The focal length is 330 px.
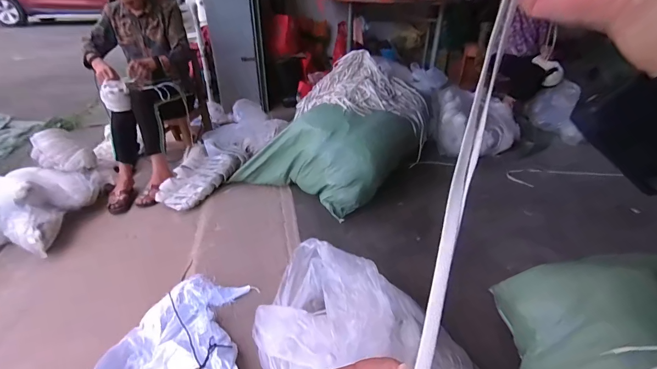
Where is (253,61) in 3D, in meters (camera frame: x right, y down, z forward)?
(-0.539, -0.883, 2.383)

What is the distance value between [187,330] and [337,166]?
2.552 ft

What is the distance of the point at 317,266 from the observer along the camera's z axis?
93.0cm

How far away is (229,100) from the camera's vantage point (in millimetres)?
2524

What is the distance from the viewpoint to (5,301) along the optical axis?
3.788 ft

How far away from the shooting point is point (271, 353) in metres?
0.840

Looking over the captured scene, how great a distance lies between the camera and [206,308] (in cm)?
102.5

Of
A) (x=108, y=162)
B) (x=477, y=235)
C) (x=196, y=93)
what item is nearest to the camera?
(x=477, y=235)

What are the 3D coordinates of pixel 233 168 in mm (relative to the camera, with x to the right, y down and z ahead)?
(-485, -83, 1698)

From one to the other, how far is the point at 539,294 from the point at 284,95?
2404mm

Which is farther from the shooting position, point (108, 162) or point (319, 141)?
point (108, 162)

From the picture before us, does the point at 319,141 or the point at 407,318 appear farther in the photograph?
the point at 319,141

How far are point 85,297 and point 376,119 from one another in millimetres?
1395

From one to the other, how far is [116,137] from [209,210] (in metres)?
0.611

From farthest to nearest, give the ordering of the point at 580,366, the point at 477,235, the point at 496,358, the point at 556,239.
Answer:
the point at 556,239 → the point at 477,235 → the point at 496,358 → the point at 580,366

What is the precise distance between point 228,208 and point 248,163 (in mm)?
284

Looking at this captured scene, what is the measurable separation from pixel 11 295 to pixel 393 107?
5.464ft

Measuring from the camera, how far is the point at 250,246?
133.5cm

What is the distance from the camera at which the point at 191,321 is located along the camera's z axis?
97.4 centimetres

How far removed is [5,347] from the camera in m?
1.061

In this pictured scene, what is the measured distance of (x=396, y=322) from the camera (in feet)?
2.466

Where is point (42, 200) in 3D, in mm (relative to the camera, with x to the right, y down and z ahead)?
(-1220, 67, 1414)

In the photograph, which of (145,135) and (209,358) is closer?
(209,358)
